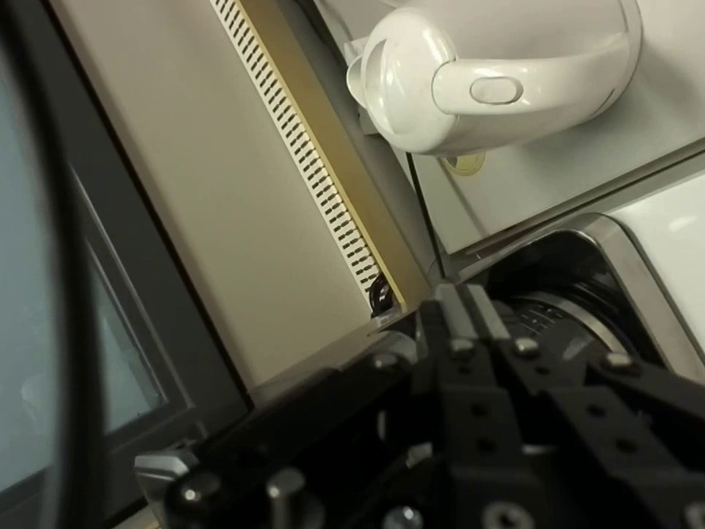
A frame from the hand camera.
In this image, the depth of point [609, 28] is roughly 45.9 cm.
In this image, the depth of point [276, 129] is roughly 73.0 cm.
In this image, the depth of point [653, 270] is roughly 40.4 cm.
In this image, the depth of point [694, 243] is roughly 38.1 cm.
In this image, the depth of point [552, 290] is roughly 41.0 cm.
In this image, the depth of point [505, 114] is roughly 40.0 cm.
